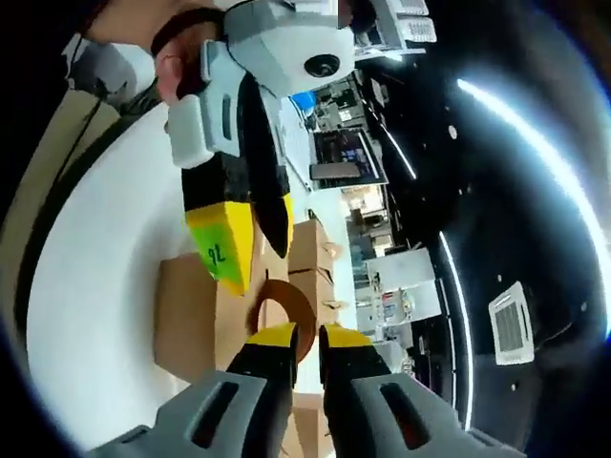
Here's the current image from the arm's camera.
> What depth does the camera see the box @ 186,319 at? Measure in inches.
4.2 in.
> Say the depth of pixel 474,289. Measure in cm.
241.7 cm.
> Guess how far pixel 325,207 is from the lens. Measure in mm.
824 mm.
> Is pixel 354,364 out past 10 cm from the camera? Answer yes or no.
No.
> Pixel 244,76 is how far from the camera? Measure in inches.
3.6 in.
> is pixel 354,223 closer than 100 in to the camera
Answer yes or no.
No.
